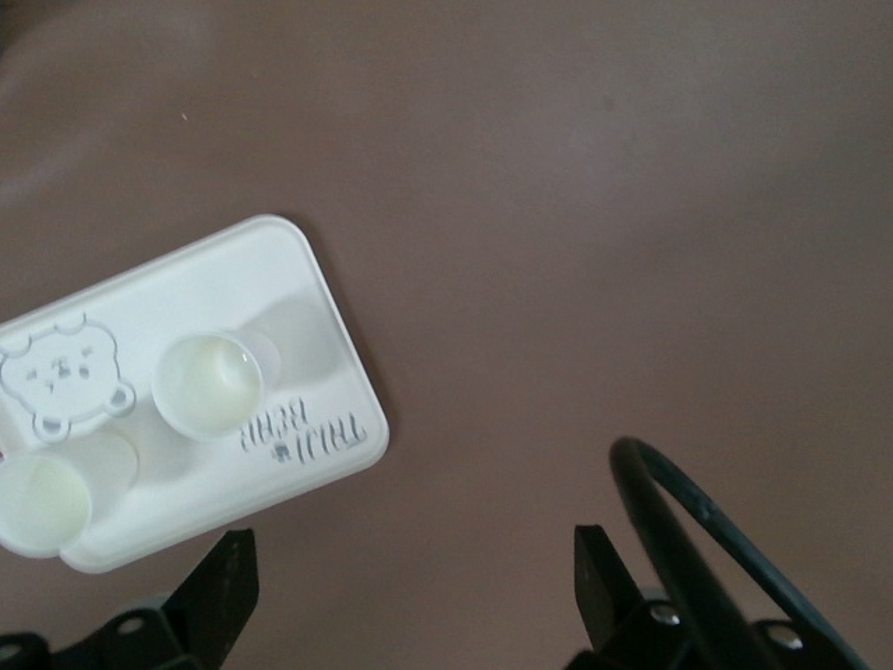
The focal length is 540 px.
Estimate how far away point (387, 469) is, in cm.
46.5
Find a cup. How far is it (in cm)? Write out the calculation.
Pixel: (60, 487)
Edge pixels: (54, 446), (78, 535)
Size in the image = √((78 - 54)² + (535 - 446)²) = 92 px
Physical size ≈ 6.5 cm
Depth = focal length · physical size / size in the image = 540 · 6.5 / 92 = 38.2 cm
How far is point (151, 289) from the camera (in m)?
0.436
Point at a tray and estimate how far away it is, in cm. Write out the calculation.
Pixel: (249, 278)
Edge pixels: (124, 274), (230, 521)
Size in the image = √((230 - 124)² + (521 - 274)²) = 269 px
Physical size ≈ 22.6 cm
Depth = focal length · physical size / size in the image = 540 · 22.6 / 269 = 45.4 cm
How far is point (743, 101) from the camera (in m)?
0.424
